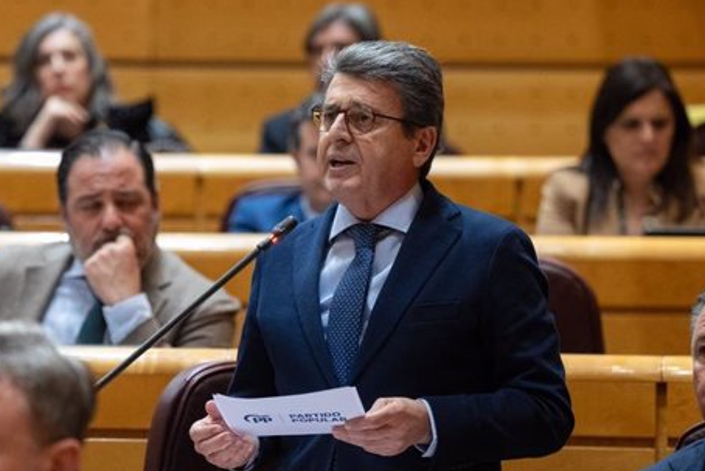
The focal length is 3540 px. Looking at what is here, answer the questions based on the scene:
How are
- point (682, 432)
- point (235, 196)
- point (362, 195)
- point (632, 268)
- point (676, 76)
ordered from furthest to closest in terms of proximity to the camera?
point (676, 76) > point (235, 196) > point (632, 268) > point (682, 432) > point (362, 195)

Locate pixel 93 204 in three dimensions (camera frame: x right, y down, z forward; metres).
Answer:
(-0.54, -0.07, 7.43)

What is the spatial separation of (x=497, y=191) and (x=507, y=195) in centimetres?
3

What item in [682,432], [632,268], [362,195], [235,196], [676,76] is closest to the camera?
[362,195]

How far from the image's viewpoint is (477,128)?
1372 cm

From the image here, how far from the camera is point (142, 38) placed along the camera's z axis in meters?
13.6

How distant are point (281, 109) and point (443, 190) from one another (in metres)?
4.01

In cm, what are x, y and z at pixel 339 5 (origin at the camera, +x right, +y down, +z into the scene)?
(-4, -74, 1141)

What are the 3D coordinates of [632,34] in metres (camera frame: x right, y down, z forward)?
(1.05, -0.75, 13.30)

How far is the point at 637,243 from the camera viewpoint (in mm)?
8151

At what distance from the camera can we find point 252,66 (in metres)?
13.7

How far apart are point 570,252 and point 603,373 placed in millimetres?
1865

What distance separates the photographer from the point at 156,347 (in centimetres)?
681

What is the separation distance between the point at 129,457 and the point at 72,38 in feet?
15.5

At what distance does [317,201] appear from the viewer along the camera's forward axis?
9172mm

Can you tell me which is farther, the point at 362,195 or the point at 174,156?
the point at 174,156

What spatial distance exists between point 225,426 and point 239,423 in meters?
0.11

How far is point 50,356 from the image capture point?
370 centimetres

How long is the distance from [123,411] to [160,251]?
121cm

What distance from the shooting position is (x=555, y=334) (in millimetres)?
5133

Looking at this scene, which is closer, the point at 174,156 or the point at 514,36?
the point at 174,156

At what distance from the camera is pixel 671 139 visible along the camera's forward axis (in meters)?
9.40

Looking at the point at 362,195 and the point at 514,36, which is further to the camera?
the point at 514,36
